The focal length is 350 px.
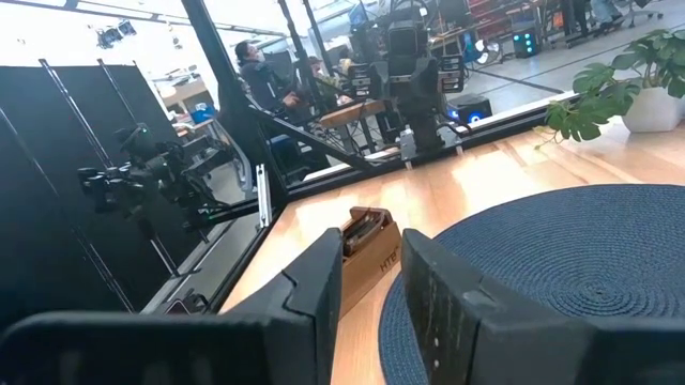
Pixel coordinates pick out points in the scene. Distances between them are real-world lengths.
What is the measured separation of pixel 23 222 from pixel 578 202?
2.408 m

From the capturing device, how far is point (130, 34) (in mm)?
3598

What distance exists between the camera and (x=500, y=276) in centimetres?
35.1

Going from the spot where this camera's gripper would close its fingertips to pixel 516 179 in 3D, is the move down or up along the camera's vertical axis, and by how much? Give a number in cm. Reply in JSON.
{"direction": "up", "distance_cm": 3.8}

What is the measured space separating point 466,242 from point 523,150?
0.280 metres

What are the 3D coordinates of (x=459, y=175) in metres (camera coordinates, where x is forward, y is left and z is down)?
(0.611, -0.206, -0.028)

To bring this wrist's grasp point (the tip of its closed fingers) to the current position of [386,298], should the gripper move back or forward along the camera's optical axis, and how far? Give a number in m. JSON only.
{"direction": "forward", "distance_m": 0.276}

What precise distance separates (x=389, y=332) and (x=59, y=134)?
263.8 cm

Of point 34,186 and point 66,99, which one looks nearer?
point 34,186

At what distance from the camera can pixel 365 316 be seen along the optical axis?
372mm

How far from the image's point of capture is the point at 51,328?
0.113 feet

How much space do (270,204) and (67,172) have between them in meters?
2.089

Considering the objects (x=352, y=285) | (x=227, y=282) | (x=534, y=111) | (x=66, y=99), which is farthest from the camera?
(x=66, y=99)

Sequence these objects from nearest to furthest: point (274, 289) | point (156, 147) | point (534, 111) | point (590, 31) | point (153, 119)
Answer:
point (274, 289) < point (534, 111) < point (156, 147) < point (153, 119) < point (590, 31)

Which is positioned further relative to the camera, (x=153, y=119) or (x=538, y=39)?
(x=538, y=39)

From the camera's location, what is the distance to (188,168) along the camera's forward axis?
2.846 ft

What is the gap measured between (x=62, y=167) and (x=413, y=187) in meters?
2.376

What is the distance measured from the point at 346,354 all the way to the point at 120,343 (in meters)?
0.332

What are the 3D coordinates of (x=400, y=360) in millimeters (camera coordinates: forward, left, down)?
(304, -52, 148)

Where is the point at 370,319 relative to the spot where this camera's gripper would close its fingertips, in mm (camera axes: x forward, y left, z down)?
(257, -20, 115)

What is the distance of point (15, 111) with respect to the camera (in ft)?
6.437

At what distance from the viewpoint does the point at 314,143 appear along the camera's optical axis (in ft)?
2.486

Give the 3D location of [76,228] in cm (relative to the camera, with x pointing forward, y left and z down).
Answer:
(210.6, 161.7, 22.2)

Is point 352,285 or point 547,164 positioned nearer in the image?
point 352,285

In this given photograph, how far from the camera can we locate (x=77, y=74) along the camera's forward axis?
2.447 metres

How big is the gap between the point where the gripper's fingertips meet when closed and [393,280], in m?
0.318

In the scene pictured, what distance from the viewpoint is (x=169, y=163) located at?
84.4cm
